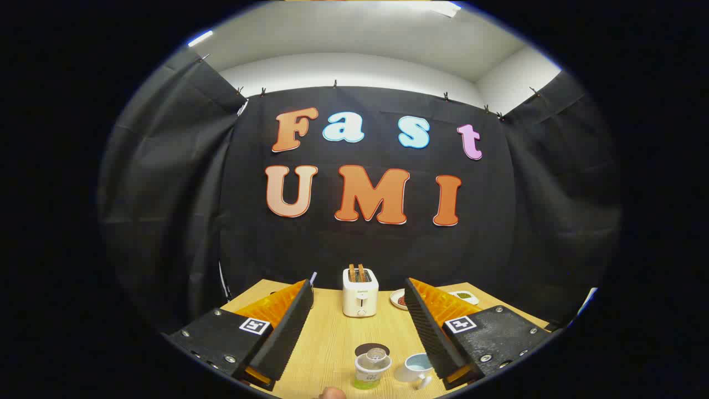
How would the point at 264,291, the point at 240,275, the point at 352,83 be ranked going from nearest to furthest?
the point at 264,291, the point at 240,275, the point at 352,83

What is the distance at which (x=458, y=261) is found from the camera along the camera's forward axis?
832 mm

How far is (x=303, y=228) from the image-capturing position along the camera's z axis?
824 millimetres

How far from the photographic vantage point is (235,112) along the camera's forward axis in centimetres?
84.7

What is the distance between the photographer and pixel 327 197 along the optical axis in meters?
0.832

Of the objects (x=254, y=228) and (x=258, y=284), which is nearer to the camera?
(x=258, y=284)

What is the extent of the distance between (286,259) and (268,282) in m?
0.169

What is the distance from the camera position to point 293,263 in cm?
81.3

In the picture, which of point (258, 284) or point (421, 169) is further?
point (421, 169)

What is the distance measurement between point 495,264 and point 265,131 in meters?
1.635

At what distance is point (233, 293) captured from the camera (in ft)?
2.535

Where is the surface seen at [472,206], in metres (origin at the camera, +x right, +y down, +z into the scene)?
(0.617, 0.003, 0.856)

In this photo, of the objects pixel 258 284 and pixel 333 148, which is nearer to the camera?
pixel 258 284

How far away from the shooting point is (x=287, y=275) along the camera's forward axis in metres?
0.809

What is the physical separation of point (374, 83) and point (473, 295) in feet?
4.992

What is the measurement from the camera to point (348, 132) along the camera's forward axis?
0.865 meters

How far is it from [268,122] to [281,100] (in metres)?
0.204

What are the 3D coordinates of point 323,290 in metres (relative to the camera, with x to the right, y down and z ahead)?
(-0.155, 0.418, 0.699)

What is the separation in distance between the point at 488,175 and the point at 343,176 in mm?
856

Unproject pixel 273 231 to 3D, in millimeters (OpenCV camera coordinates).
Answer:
(-421, 141, 823)

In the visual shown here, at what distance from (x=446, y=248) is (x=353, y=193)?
57.1 centimetres

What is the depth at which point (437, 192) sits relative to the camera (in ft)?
2.788

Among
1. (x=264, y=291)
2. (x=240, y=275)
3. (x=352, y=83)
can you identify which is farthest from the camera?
(x=352, y=83)
